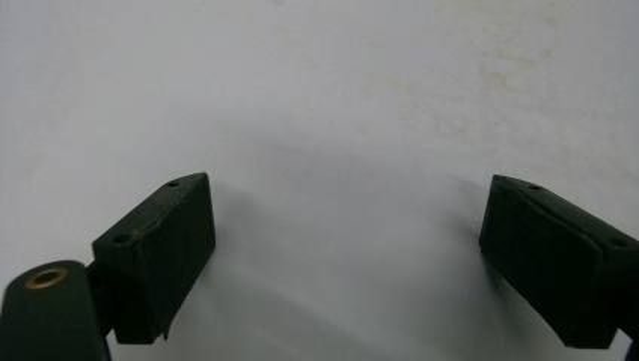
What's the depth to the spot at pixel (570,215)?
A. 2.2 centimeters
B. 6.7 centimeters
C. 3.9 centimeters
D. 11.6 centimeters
B.

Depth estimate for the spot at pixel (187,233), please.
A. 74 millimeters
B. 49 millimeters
A.

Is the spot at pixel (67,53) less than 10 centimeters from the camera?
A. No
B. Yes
A.

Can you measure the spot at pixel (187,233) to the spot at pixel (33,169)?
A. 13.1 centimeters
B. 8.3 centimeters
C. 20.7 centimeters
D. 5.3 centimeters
B.

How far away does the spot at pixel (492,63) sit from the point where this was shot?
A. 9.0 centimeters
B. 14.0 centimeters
B.

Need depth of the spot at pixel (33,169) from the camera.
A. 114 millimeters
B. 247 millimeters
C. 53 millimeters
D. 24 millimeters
A.

